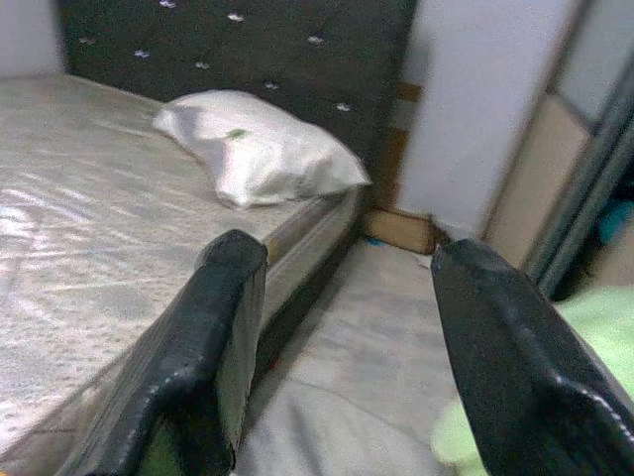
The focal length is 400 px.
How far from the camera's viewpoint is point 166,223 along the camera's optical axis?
0.799m

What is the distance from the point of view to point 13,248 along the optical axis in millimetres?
663

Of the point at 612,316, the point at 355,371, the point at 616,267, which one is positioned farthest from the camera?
the point at 355,371

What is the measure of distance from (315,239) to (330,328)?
0.302 meters

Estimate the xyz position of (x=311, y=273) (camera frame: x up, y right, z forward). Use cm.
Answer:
(-11.0, -1.5, 111.1)

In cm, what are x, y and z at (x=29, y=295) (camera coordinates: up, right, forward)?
(-8.9, -41.9, 58.2)

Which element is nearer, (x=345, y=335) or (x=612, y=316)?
(x=612, y=316)

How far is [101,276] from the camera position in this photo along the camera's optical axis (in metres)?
0.640

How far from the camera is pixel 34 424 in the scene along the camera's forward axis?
1.397 ft

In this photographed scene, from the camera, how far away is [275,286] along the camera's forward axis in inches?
33.81

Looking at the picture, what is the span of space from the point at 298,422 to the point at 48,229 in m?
0.645

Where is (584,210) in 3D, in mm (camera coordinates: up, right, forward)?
(45, 531, 792)

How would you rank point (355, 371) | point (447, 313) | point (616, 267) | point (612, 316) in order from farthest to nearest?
point (355, 371) > point (616, 267) > point (612, 316) > point (447, 313)

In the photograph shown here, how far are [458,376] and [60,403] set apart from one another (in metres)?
0.509

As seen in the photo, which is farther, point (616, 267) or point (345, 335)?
point (345, 335)

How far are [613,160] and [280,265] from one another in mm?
677

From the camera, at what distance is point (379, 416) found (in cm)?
95.0

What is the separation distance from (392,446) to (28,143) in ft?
3.751

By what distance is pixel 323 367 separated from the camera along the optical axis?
1039mm

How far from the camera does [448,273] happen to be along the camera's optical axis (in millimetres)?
94

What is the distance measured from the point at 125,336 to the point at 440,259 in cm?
54.7

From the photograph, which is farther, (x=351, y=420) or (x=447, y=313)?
(x=351, y=420)

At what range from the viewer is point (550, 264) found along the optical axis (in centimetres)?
84.0
